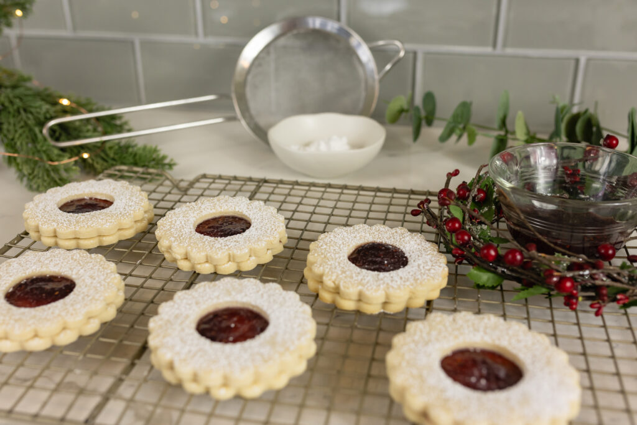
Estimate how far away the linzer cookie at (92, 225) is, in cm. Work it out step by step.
Endpoints: (24, 227), (151, 204)
True size ≈ 7.6 cm
Apparent size = √((151 − 24)² + (227 − 204)²) = 129 px
Focal length ≈ 770 px
Distance from the camera = focal length × true size / apparent size = 770 × 7.6 / 129 = 45.4 cm
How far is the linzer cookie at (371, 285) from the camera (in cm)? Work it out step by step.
Endpoints: (303, 270), (448, 270)
True size ≈ 7.6 cm
Apparent size = 448 − 303 = 145 px
Distance from the camera = focal length × true size / apparent size = 770 × 7.6 / 145 = 40.4 cm
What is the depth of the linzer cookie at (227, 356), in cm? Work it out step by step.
Endpoints: (147, 336), (315, 336)
True size ≈ 7.8 cm
Apparent size = 315 − 147 = 168 px
Distance from the camera = focal length × true size / apparent size = 770 × 7.8 / 168 = 35.8 cm
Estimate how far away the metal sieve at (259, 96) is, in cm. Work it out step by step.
Endpoints: (45, 137), (405, 48)
True size ≈ 27.7 cm
Apparent size = √((405 − 45)² + (137 − 48)²) = 371 px
Distance from the camera = focal length × true size / apparent size = 770 × 27.7 / 371 = 57.5 cm
